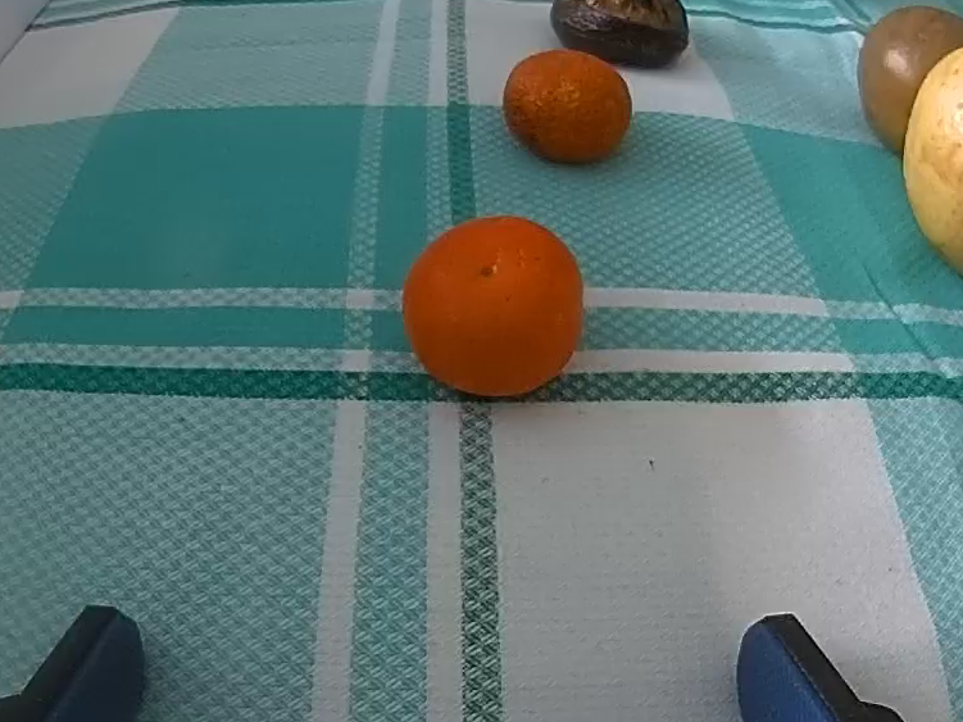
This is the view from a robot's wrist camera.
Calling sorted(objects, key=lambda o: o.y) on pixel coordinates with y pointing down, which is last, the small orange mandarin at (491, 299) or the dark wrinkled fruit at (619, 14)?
the small orange mandarin
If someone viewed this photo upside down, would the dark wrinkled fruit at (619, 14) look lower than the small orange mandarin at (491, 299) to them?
yes
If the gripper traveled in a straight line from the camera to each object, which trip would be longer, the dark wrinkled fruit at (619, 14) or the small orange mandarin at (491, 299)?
the dark wrinkled fruit
